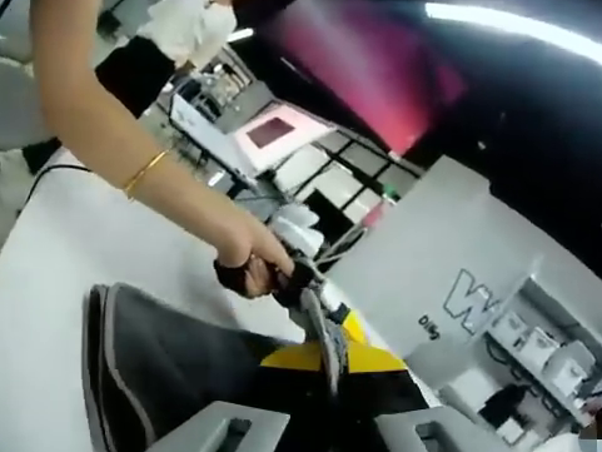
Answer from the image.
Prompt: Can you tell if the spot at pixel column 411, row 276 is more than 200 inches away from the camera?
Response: No.

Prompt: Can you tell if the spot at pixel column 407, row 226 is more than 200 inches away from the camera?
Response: No.

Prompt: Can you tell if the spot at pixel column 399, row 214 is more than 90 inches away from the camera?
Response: Yes.

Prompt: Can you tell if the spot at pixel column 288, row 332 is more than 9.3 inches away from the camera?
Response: Yes.

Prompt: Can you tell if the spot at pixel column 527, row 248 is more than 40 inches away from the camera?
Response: Yes.

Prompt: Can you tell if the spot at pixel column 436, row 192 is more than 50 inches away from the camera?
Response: Yes.

